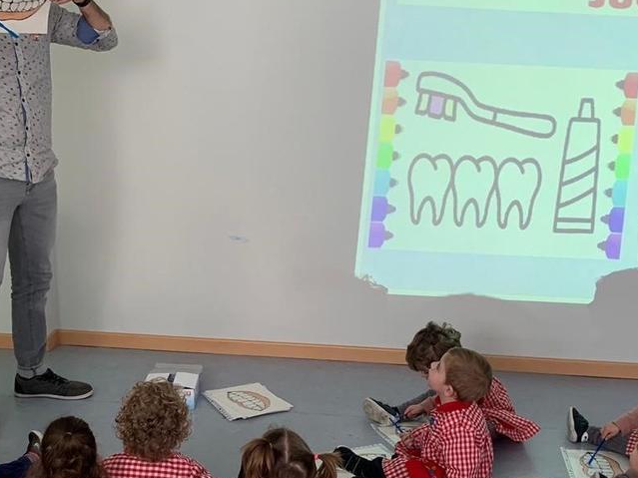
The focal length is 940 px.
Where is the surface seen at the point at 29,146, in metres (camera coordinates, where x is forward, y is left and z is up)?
(3.21, 1.00, 0.32)

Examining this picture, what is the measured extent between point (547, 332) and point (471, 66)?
1.21m

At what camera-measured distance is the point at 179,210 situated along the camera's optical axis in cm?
406

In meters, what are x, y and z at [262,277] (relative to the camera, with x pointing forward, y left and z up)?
(4.14, 0.25, -0.17)

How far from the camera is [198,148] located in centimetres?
400

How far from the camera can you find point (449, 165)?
401 cm

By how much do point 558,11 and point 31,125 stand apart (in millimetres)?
2143

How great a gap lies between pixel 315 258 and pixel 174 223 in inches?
24.9

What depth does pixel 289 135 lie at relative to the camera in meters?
3.99

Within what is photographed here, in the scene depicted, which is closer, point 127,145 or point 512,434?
point 512,434

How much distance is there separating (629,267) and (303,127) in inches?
59.6

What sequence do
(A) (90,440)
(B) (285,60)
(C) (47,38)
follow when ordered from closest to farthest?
(A) (90,440) < (C) (47,38) < (B) (285,60)

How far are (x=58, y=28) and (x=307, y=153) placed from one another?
3.79ft

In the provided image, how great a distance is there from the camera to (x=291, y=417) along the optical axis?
3.53 metres

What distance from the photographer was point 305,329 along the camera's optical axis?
4.18 metres

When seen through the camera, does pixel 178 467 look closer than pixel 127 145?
Yes

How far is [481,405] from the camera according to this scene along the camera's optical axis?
334 centimetres

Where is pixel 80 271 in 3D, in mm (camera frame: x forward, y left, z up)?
(4144, 1064, -147)

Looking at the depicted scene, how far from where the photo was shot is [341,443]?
3.34 m

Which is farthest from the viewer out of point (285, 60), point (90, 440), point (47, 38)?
point (285, 60)

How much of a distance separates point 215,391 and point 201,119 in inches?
45.2

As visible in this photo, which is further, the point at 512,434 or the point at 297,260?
the point at 297,260

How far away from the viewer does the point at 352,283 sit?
13.5 ft
